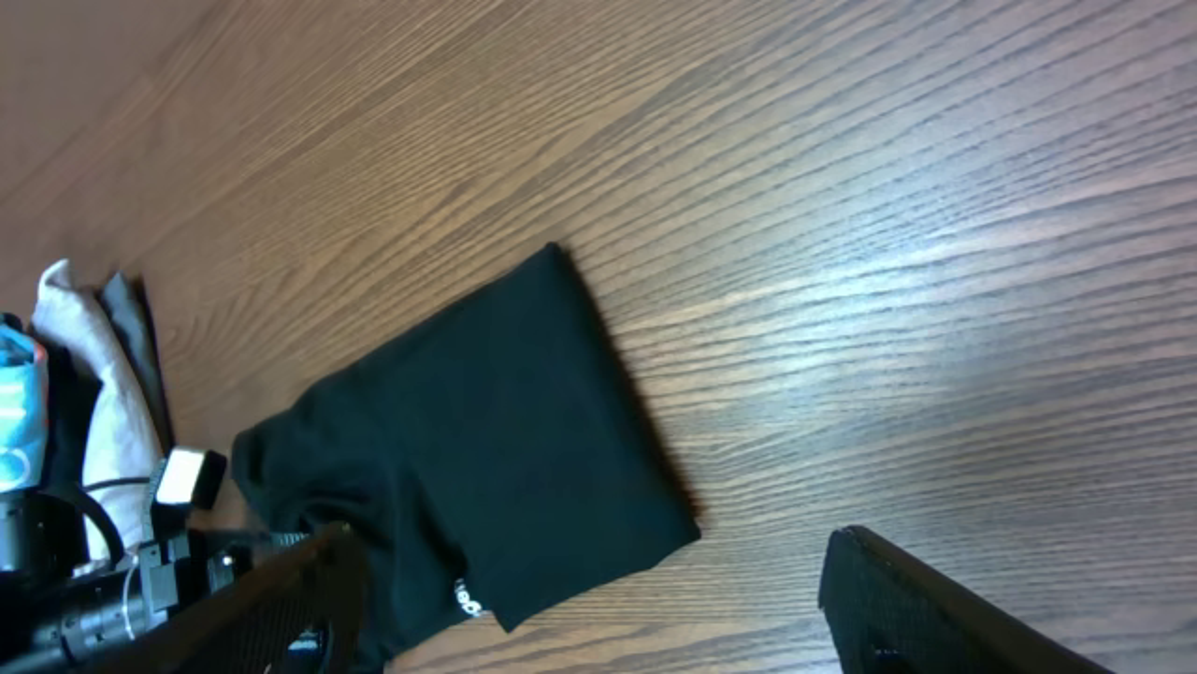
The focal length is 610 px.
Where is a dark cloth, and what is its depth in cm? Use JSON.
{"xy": [472, 446], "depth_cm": 36.7}
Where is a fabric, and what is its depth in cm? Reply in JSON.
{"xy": [122, 302], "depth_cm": 56.9}
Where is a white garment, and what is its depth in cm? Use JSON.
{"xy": [68, 321], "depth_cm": 54.7}
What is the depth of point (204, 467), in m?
0.448
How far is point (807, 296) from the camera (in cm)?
29.1
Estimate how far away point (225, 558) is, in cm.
41.2
